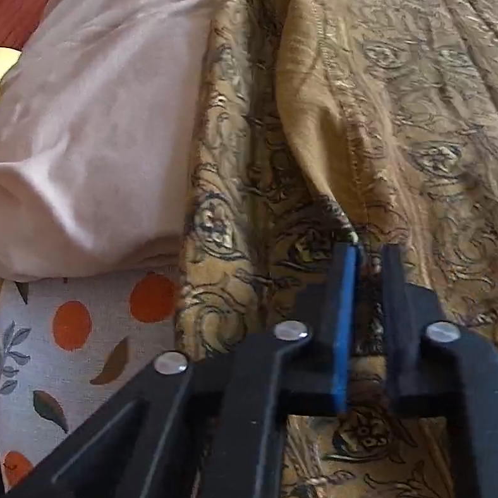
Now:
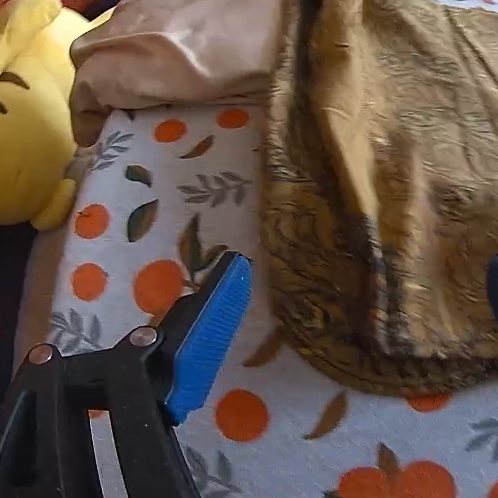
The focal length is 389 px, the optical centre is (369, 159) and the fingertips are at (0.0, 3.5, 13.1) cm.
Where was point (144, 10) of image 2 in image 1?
[21, 96]
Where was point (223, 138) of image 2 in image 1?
[142, 339]
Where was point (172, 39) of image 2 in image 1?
[35, 176]
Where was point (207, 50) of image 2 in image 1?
[85, 193]
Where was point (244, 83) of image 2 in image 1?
[147, 249]
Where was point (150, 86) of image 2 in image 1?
[24, 259]
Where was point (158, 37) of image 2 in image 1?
[17, 174]
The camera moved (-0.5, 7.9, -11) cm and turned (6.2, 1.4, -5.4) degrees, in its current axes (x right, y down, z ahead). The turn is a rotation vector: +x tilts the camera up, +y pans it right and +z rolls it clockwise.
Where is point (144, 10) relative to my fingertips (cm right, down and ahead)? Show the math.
Same point in image 1: (21, 96)
Lens distortion: too large to triangulate
Depth ≈ 23.9 cm
Right of the camera ≈ -16.8 cm
Down from the camera ≈ -11.1 cm
From the fingertips = (right, down, depth) - fingertips = (-16.8, -11.1, 23.9) - (0.0, 3.5, 13.1) = (-16.8, -14.6, 10.8) cm
Would the fingertips close on that exact spot? no
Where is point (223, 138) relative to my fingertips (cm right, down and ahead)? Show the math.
Same point in image 1: (142, 339)
Lens distortion: too large to triangulate
Depth ≈ 20.7 cm
Right of the camera ≈ -8.2 cm
Down from the camera ≈ -1.2 cm
From the fingertips = (right, down, depth) - fingertips = (-8.2, -1.2, 20.7) - (0.0, 3.5, 13.1) = (-8.2, -4.7, 7.6) cm
Would the fingertips close on that exact spot? no
